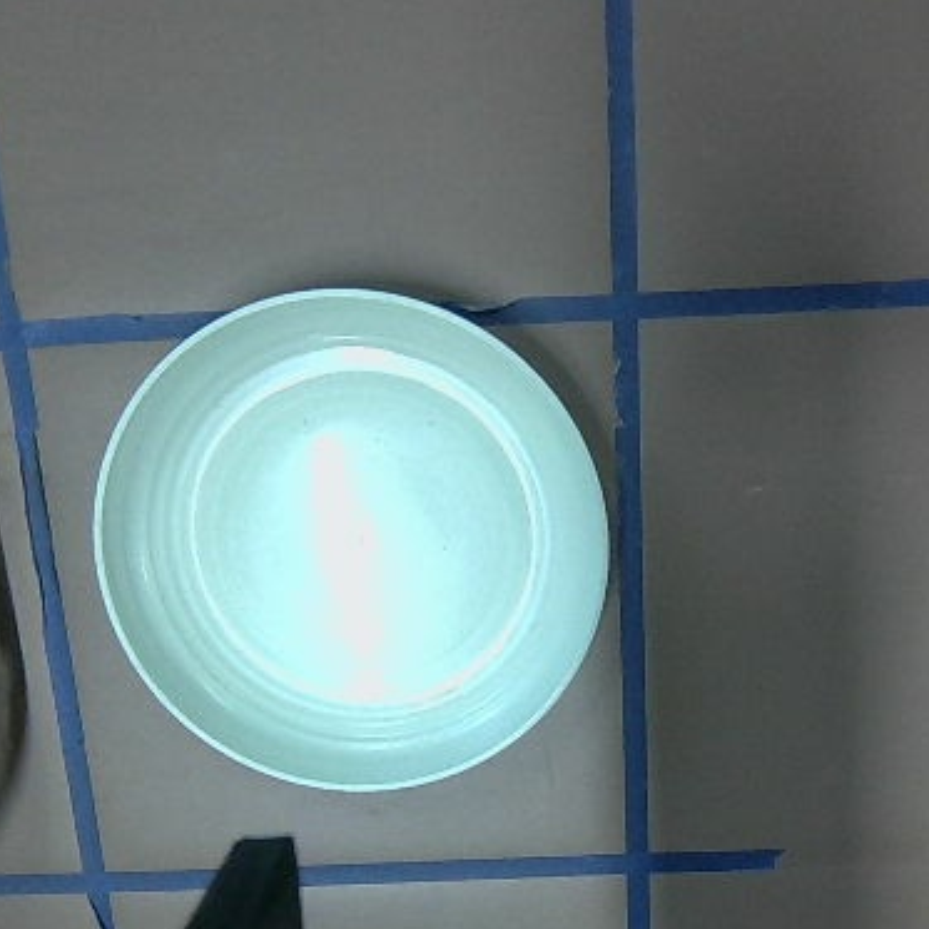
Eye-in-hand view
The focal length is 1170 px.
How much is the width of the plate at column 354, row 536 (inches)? ~7.8 inches
